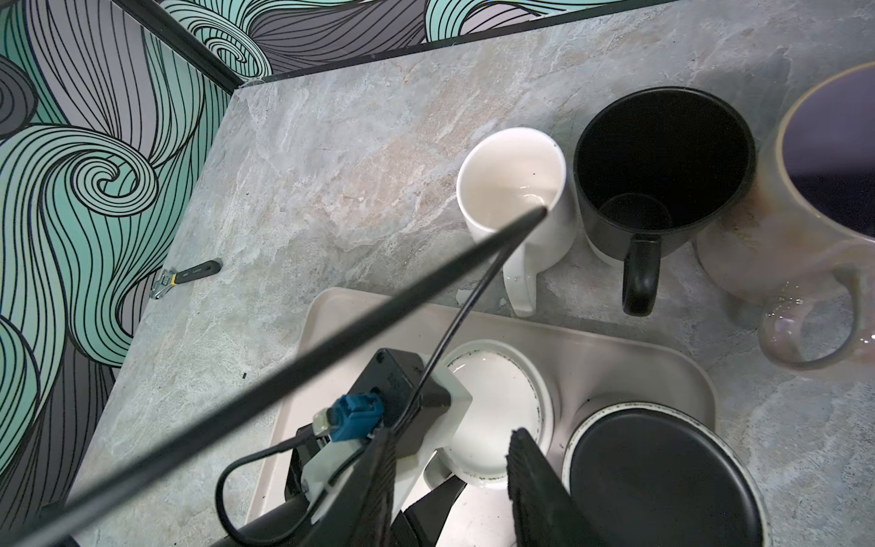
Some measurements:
In this picture, the big white ceramic mug near (512, 173) is positioned, with respect to the matte black ceramic mug near (666, 152), to the left.
To reach the handle near (645, 245), the big white ceramic mug near (512, 173) would have to move horizontally in the image, toward the right.
Sliding the matte black ceramic mug near (666, 152) over to the handle near (645, 245) would move it in the image in this vertical direction: down.
the handle near (645, 245) is the destination; in depth from the camera, the big white ceramic mug near (512, 173) goes closer
